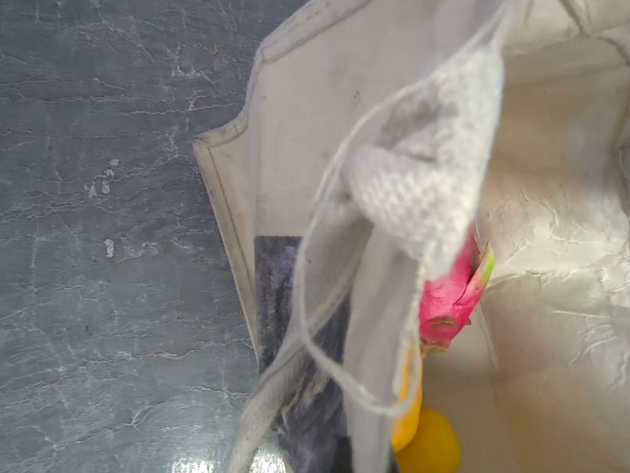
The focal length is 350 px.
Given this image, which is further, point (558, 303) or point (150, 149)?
point (150, 149)

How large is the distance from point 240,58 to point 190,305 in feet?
0.732

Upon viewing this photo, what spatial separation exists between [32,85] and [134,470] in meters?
0.304

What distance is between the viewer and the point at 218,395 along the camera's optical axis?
30.2 centimetres

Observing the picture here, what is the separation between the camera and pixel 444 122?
0.059 m

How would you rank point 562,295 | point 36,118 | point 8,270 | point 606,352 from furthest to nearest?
point 36,118, point 8,270, point 562,295, point 606,352

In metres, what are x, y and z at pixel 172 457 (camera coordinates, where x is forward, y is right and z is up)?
(0.289, -0.115, -0.169)

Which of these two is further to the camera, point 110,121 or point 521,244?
point 110,121

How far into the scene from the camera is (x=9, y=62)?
322 millimetres

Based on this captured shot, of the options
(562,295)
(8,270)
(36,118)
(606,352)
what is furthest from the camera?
(36,118)

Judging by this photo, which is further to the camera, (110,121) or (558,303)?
(110,121)

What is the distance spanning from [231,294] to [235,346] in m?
0.042

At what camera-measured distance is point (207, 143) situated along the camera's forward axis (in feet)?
1.085

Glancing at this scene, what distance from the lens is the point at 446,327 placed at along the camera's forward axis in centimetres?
25.2

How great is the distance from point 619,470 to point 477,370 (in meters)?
0.116

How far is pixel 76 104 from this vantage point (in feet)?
1.066

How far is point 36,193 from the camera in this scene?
12.11 inches

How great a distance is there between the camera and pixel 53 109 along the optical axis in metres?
0.321

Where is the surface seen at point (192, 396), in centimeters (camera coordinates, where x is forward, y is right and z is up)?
(29.9, -10.1, -12.6)

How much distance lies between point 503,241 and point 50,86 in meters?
0.397

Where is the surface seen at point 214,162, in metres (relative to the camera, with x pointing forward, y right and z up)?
(0.330, -0.088, 0.061)

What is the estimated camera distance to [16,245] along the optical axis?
299 mm

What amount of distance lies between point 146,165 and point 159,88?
2.67 inches
